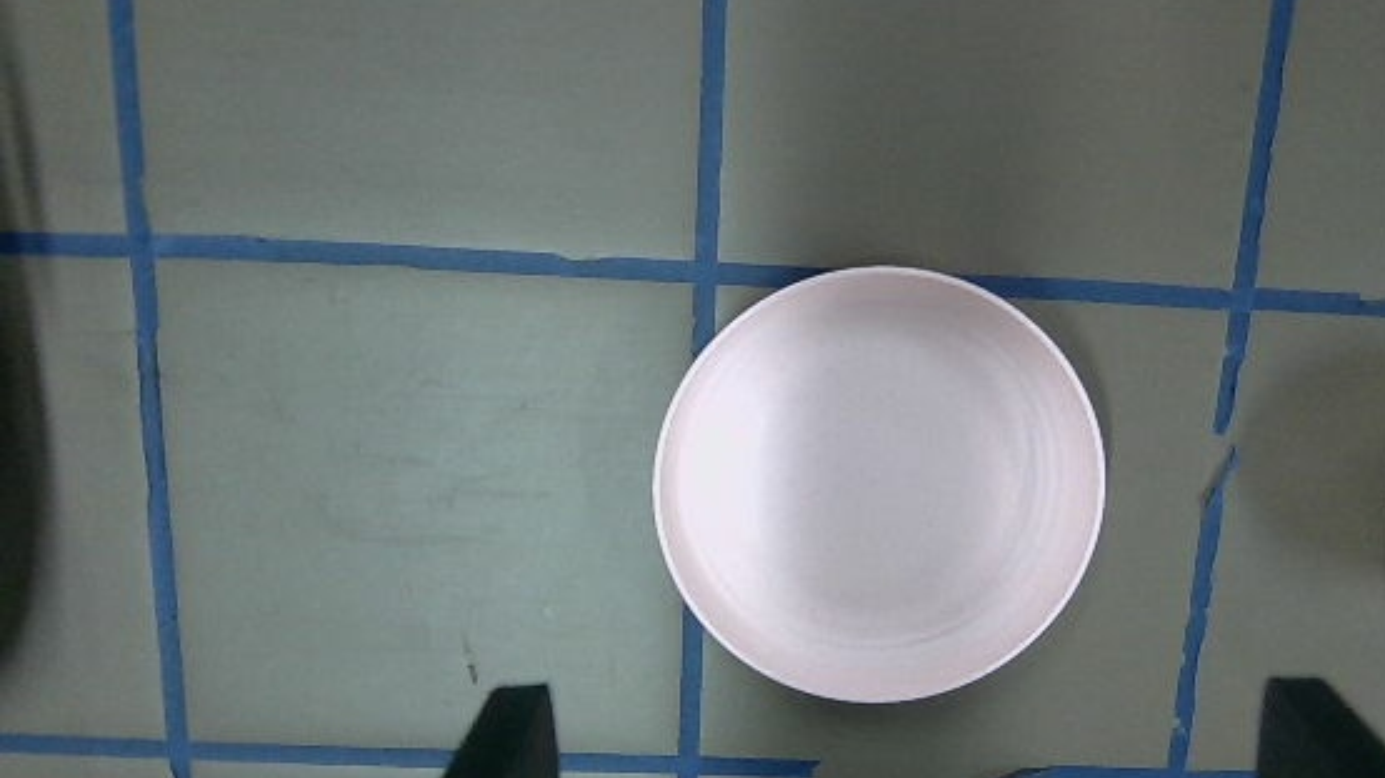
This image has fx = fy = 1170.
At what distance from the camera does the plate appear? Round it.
About 0.53 m.
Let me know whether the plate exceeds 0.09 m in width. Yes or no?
yes
